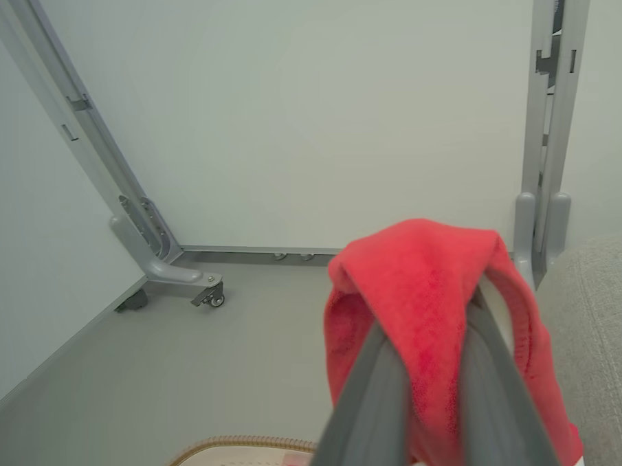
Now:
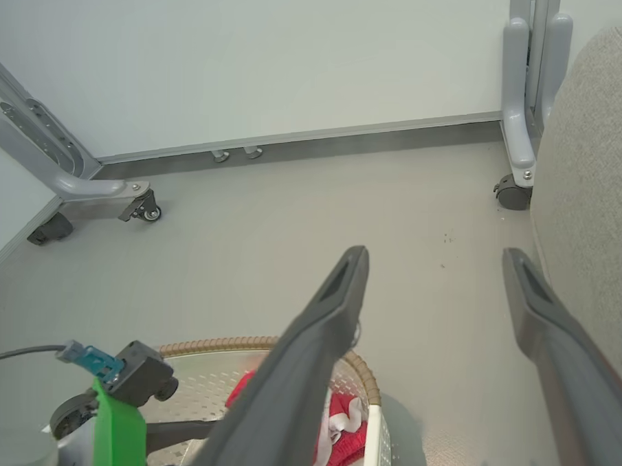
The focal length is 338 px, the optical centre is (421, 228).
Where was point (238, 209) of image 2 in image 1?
[287, 307]
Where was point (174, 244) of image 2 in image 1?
[230, 331]
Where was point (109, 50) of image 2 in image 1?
[218, 177]
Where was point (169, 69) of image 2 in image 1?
[258, 194]
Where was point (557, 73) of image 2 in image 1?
[559, 233]
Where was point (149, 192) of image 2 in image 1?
[220, 283]
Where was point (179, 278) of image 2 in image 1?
[230, 364]
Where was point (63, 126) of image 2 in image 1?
[163, 220]
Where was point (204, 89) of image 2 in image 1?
[281, 210]
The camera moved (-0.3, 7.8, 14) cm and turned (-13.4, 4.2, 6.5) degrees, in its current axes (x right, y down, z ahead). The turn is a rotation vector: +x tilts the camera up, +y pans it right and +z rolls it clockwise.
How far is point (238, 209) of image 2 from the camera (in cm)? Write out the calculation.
Match in image 1: (287, 307)
Lens distortion: small
With the camera's turn undone = (287, 307) rotated by (13.4, -4.2, -6.5) degrees = (268, 244)
Parallax in y = 244 - 209 = 35 px
Pixels from centre = 244 - 228 = 16 px
Depth = (focal length × move down - pixels from centre × move ahead) / parallax = (338 × 7.8 - 16 × 14) / 35 = (2636.4 - 224) / 35 = 2412.4 / 35 = 68.9 cm
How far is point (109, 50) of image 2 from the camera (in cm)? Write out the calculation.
Match in image 1: (218, 177)
Lens distortion: too large to triangulate
Estimated depth ≈ 57.7 cm
